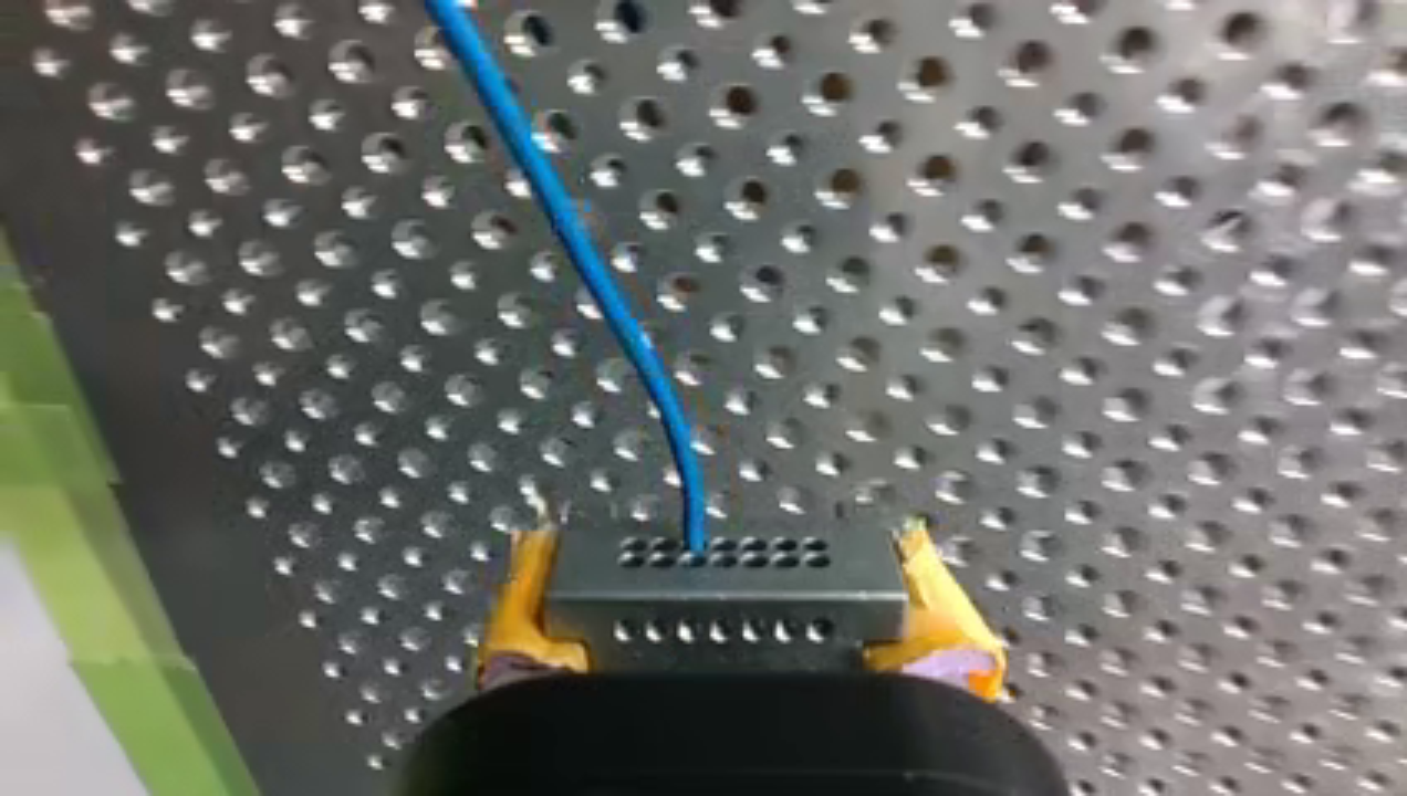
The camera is 21.8 centimetres above the table.
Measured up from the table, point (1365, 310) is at 0.0 centimetres.
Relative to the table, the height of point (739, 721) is 16.1 centimetres.
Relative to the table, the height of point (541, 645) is 13.4 centimetres.
